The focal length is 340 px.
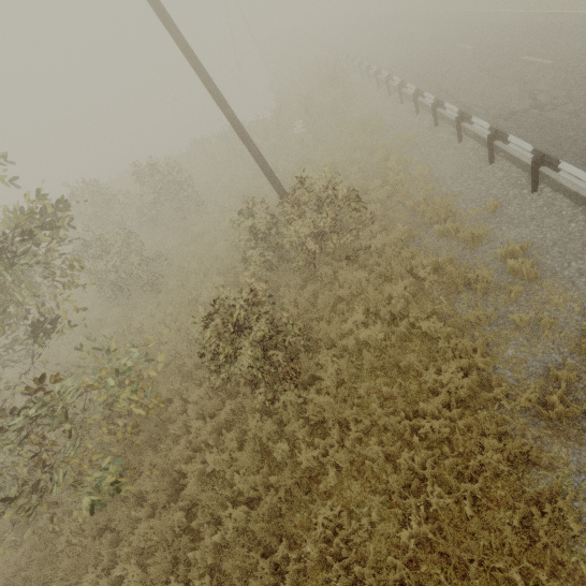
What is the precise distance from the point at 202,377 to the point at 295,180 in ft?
17.8

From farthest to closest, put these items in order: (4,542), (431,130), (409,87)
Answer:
1. (409,87)
2. (431,130)
3. (4,542)

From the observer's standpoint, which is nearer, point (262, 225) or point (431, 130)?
point (262, 225)

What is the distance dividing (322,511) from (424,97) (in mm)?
14859

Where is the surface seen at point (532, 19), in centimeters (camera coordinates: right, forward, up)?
(1115, 1572, 1264)

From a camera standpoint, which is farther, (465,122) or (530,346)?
(465,122)

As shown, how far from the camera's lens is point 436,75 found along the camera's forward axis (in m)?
16.0

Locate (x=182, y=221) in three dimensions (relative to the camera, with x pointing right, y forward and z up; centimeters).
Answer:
(-525, 1699, 340)

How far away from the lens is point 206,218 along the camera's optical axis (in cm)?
1694

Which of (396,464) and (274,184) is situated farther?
(274,184)

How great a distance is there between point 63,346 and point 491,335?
1430 cm

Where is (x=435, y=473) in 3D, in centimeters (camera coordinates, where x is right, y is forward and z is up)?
(222, 513, -282)

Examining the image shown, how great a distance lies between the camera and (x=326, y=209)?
8779 millimetres

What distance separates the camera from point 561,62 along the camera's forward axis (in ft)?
37.7

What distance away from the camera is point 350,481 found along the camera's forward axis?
558 centimetres

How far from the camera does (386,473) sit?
5461 millimetres

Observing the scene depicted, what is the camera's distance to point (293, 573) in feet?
16.4

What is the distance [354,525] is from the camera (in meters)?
4.92

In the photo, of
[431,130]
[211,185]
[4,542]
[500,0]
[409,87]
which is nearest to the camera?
[4,542]

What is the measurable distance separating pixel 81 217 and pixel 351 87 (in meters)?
15.6

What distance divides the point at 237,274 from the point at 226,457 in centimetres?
661

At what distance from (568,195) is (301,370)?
7189 millimetres
